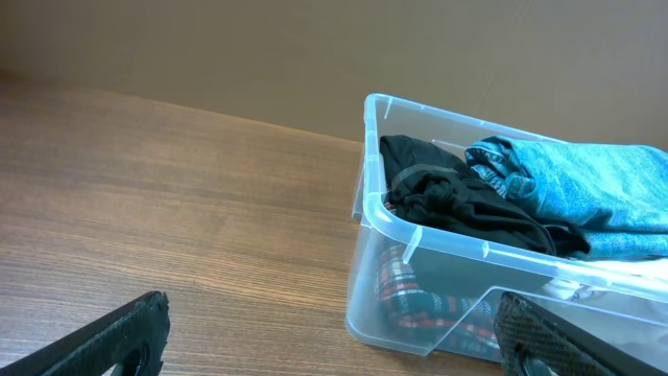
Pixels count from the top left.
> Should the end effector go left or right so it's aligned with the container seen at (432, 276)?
Relative to the end effector, the container seen at (432, 276) falls on the right.
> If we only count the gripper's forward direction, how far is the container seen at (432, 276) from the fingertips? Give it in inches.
In the gripper's forward direction, the gap from the tips to the container seen at (432, 276) measures 4.1 in.
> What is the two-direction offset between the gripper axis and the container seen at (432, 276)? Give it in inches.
In gripper coordinates, pointing the fingers straight at the container seen at (432, 276) calls for a shift of 2.5 in right and 3.0 in down.
